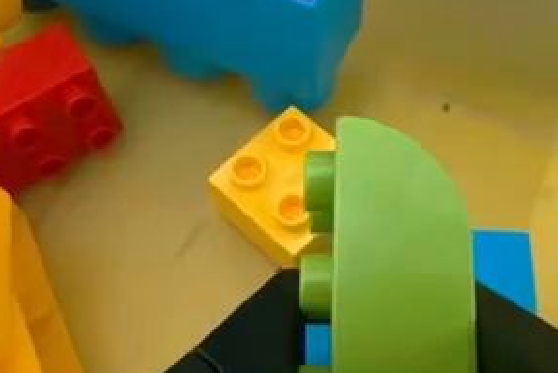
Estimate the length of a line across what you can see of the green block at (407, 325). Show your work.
Physical size ≈ 1.9 cm
Opposite edges: (330, 328), (473, 324)
Size in pixels = √((473 − 330)² + (328 − 324)²) = 143 px
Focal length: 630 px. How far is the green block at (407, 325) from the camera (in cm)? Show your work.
Distance from the camera = focal length × physical size / size in pixels = 630 × 1.9 / 143 = 8.4 cm
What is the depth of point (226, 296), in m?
0.17
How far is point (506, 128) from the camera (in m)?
0.19
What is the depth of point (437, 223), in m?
0.09
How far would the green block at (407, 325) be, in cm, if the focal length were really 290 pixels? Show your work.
Distance from the camera = focal length × physical size / size in pixels = 290 × 1.9 / 143 = 3.9 cm
